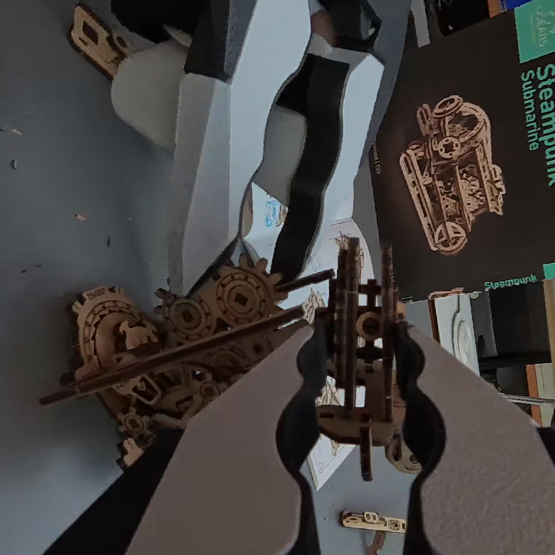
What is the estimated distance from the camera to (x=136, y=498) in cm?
8.0

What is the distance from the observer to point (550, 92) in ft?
1.189

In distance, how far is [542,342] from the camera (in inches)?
51.68

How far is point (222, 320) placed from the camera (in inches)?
7.25

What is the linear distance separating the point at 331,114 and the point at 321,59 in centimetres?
1.9

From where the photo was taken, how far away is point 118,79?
190 millimetres

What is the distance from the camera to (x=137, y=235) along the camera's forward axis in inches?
8.77

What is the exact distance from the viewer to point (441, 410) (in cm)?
9.1

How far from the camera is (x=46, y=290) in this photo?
7.28 inches

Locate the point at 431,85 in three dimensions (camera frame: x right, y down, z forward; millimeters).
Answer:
(126, -147, 417)

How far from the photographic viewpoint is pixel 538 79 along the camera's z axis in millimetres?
368

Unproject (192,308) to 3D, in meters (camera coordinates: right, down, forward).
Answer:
(-0.029, 0.013, 0.189)

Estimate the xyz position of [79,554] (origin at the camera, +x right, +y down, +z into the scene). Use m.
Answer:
(-0.028, 0.040, 0.071)

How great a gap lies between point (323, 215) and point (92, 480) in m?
0.129
